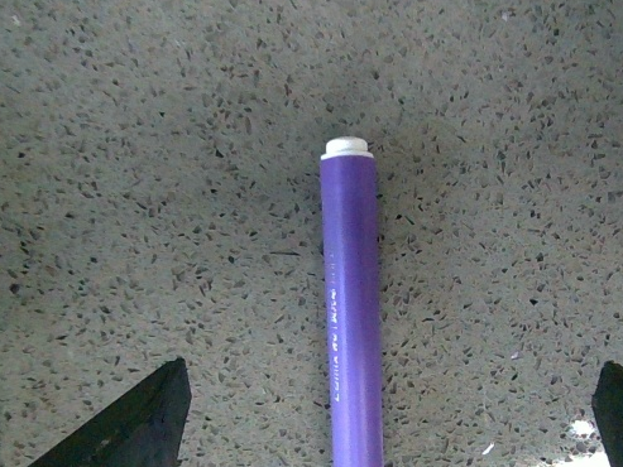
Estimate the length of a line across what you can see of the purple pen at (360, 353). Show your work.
Actual size ~ 1.5 cm
Edge pixels: (328, 355), (380, 353)
Size in the image = sqrt((380 - 328)**2 + (355 - 353)**2) = 52 px
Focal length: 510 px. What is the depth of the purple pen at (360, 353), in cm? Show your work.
Depth = focal length * actual size / size in the image = 510 * 1.5 / 52 = 14.7 cm
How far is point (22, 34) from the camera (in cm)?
14.6
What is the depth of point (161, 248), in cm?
15.3
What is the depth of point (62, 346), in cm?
15.2
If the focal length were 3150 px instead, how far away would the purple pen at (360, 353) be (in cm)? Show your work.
Depth = focal length * actual size / size in the image = 3150 * 1.5 / 52 = 90.9 cm
